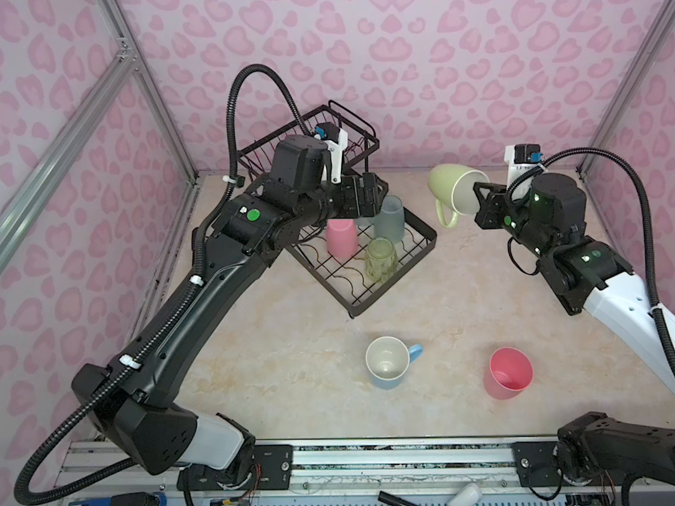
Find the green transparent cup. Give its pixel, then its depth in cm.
(381, 261), 91.9 cm
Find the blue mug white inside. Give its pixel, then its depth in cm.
(388, 358), 86.5 cm
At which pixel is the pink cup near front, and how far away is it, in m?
(509, 372), 0.848 m
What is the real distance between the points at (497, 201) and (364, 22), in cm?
53.7
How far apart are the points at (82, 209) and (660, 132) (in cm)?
127.3
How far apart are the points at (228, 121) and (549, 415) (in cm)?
79.9
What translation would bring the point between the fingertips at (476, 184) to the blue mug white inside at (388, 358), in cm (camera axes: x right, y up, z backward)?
-15.7, -35.9, -10.4
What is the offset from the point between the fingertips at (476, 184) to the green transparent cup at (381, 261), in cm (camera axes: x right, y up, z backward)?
-16.9, -16.3, -15.9
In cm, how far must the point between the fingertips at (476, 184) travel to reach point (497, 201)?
10.7
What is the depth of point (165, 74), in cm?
101.0
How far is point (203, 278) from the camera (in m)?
0.445
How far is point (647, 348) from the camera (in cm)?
47.1
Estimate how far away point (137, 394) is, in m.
0.393
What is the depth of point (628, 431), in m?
0.576
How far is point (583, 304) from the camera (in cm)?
53.6
